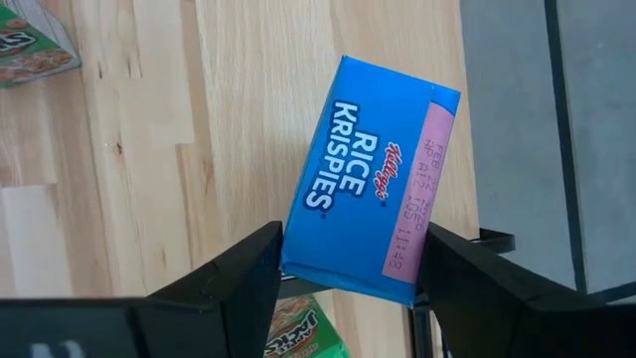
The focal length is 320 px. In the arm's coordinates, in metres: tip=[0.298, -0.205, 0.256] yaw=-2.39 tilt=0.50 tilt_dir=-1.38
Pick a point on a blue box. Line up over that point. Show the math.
Blue box: pixel (370, 219)
Going straight down, the gripper lands at: (353, 236)
Gap right in the image ≈ -0.001 m
Gap up in the image ≈ 0.006 m
Image right, in the arm's axes = (cos(yaw), sin(yaw)) = (cos(-2.39), sin(-2.39)) = (-0.731, -0.683)
Image up, in the arm's axes = (-sin(yaw), cos(yaw)) = (0.683, -0.731)
Move = gap right × image right + gap up × image up = -0.001 × (-0.731, -0.683) + 0.006 × (0.683, -0.731) = (0.005, -0.004) m
Target = tip + move = (0.298, -0.205) + (0.005, -0.004) = (0.303, -0.209) m
Distance to move = √(0.005² + (-0.004)²) = 0.006 m
Lined up already (within 0.02 m)? 0.006 < 0.02, so yes
